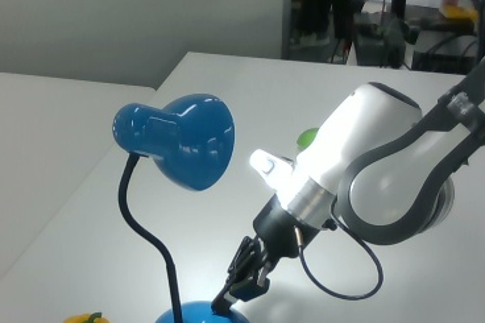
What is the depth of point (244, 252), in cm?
104.6
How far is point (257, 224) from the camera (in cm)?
100.0
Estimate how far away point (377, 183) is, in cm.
82.5
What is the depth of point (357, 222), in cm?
84.9
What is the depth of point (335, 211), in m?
0.96
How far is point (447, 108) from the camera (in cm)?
80.7
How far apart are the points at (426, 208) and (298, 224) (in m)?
0.20
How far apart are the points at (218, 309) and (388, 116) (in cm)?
33.0
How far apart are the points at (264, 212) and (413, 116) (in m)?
0.21
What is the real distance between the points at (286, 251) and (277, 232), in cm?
2.7
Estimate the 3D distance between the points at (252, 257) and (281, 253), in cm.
4.1
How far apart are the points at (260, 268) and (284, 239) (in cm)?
4.7
